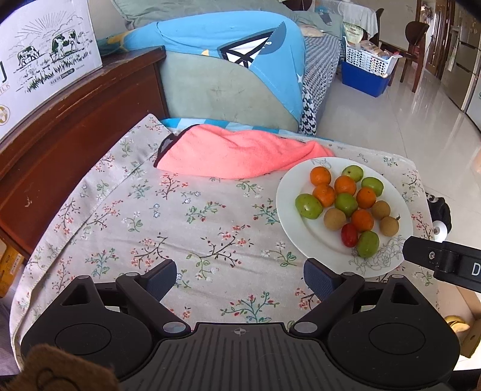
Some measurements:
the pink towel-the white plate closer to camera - The white plate
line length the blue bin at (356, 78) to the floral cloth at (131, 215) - 175.5 cm
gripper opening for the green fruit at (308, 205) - 3.6 cm
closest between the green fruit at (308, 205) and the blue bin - The green fruit
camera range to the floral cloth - 30.0 cm
